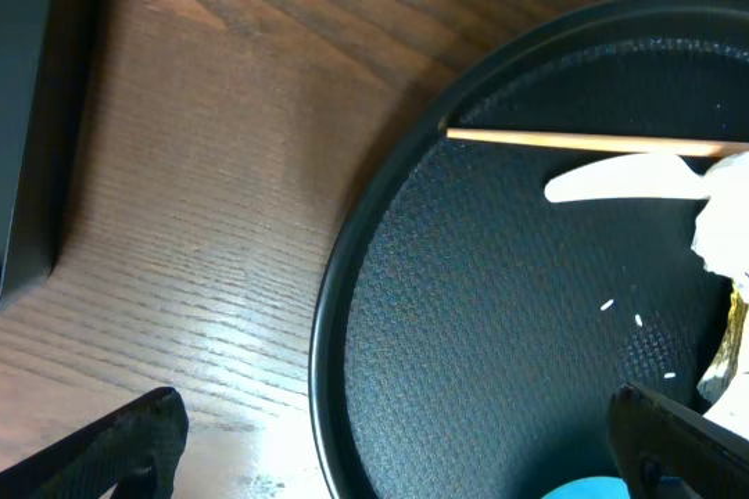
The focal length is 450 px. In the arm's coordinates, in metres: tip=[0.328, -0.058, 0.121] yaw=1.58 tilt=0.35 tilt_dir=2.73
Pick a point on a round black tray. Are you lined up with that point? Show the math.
Round black tray: pixel (473, 361)
Where the gripper would land: (358, 284)
Error right in the image ≈ 0.060 m
Error up in the image ≈ -0.043 m
Image right, in the arm's axes = (cos(yaw), sin(yaw)) = (cos(1.58), sin(1.58)) = (-0.009, 1.000)
Image up, in the arm's axes = (-sin(yaw), cos(yaw)) = (-1.000, -0.009)
Move = error right * image right + error up * image up = 0.060 * (-0.009, 1.000) + (-0.043) * (-1.000, -0.009) = (0.042, 0.060) m
New position = tip + move = (0.328, -0.058) + (0.042, 0.060) = (0.370, 0.002) m
Length of the move = sqrt(0.042^2 + 0.060^2) = 0.073 m
Lined up (within 0.02 m)? 0.073 >= 0.02, so no
